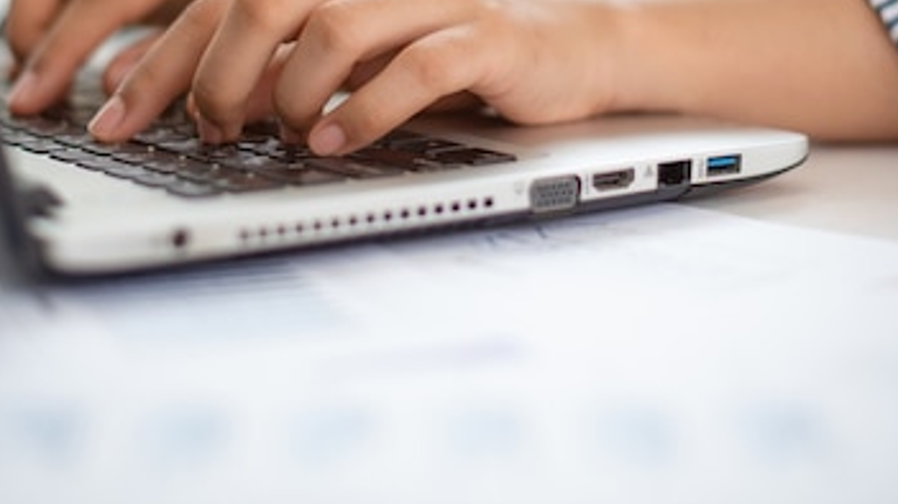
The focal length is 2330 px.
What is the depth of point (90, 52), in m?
0.848
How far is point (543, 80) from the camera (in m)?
0.753
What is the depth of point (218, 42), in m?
0.718
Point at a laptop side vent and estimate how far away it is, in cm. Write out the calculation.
Position in the image: (369, 221)
Opposite edges: (239, 239), (495, 205)
Apparent size = sqrt((495 - 239)**2 + (239 - 205)**2) = 258 px
Physical size ~ 7.3 cm
Depth = focal length * physical size / apparent size = 2330 * 7.3 / 258 = 65.9 cm
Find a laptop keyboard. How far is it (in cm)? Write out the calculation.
Position in the image: (223, 159)
Opposite edges: (3, 139), (510, 159)
Apparent size = sqrt((510 - 3)**2 + (159 - 139)**2) = 507 px
Physical size ~ 15.5 cm
Depth = focal length * physical size / apparent size = 2330 * 15.5 / 507 = 71.2 cm
